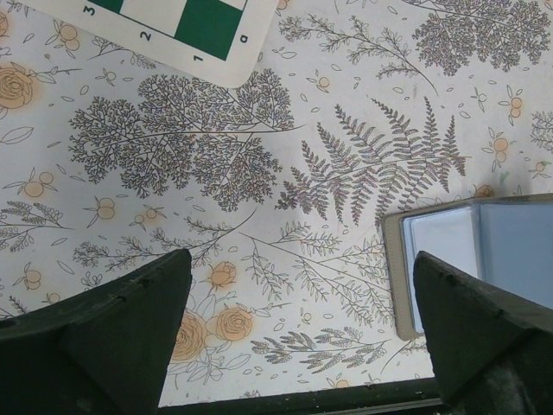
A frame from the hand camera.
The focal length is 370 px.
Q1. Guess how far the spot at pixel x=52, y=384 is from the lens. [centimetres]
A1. The camera is 7.1 centimetres from the spot at pixel x=52, y=384.

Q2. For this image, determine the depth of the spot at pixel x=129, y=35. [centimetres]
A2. Looks like 25.7 centimetres.

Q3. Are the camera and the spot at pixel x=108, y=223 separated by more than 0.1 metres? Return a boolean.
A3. true

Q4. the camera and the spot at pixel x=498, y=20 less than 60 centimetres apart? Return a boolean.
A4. true

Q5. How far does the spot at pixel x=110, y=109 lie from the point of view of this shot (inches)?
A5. 10.3 inches.

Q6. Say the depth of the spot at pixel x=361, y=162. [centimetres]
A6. Roughly 28.1 centimetres.

